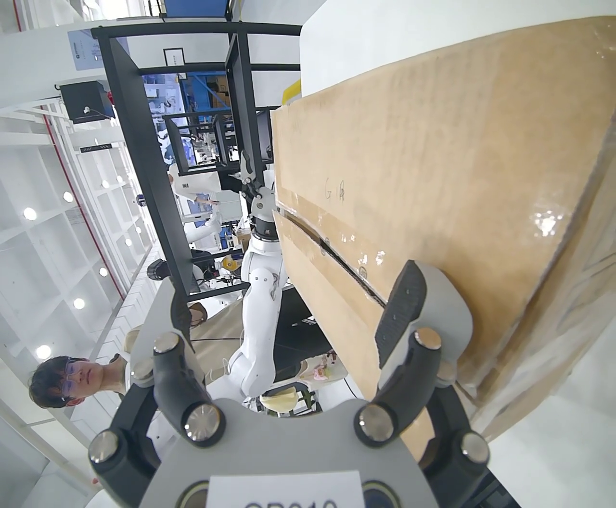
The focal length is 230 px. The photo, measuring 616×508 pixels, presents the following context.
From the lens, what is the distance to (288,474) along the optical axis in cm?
4.9

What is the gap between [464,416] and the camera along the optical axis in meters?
0.070

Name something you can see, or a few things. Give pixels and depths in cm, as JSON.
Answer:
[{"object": "box", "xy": [456, 169], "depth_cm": 8.0}]

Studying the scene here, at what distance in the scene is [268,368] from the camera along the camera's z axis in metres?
0.565

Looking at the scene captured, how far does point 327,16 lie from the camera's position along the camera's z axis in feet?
1.282

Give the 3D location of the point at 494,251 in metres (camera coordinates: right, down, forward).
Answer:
(0.062, -0.001, 0.072)

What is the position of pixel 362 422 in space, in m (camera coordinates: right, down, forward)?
(0.014, 0.040, 0.054)

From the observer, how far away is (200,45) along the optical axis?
9.184ft

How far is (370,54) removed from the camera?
0.324 metres

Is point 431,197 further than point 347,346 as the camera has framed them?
No

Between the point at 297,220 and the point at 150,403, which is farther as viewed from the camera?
the point at 297,220

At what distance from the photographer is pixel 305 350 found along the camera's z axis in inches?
35.19

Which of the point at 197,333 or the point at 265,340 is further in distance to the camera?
the point at 197,333

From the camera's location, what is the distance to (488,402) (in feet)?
0.286

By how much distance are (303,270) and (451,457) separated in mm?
230

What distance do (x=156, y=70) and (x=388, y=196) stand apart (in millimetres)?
1037

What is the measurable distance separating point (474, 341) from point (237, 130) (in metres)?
1.000

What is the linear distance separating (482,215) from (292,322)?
0.909m
